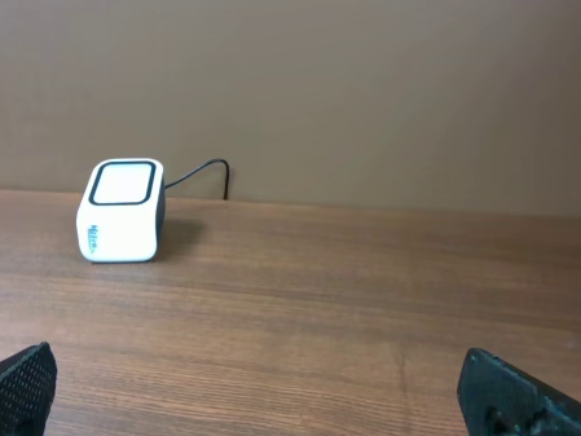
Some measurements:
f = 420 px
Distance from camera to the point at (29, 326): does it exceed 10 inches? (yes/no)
yes
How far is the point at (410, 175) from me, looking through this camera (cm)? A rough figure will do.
61 centimetres
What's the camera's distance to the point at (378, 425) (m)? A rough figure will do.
0.30 metres
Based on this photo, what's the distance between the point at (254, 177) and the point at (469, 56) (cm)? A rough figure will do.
32 centimetres
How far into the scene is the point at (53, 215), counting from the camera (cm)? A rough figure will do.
58 centimetres
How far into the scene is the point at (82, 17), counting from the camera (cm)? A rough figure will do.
54 centimetres
